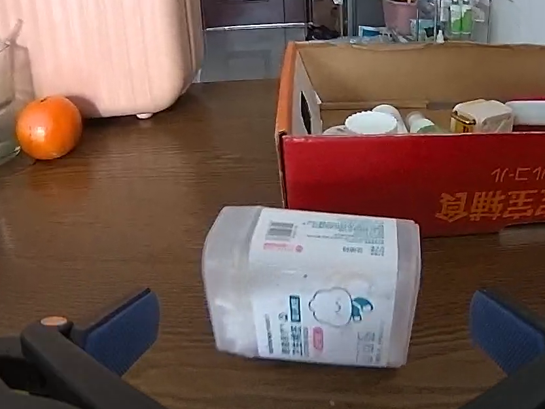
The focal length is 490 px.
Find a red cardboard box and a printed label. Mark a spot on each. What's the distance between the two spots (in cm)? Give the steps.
Red cardboard box: pixel (502, 184), depth ≈ 26.9 cm
Printed label: pixel (311, 288), depth ≈ 17.7 cm
Gap in the image plane ≈ 11.5 cm
Depth gap = 26.9 - 17.7 = 9.2 cm
Total distance = √(gap in the image plane² + depth gap²) = √(11.5² + 9.2²) = 14.7 cm
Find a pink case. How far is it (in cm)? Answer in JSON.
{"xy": [63, 4], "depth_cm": 40.6}
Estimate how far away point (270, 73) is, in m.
3.294
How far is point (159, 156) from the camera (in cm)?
40.5
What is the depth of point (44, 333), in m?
0.085
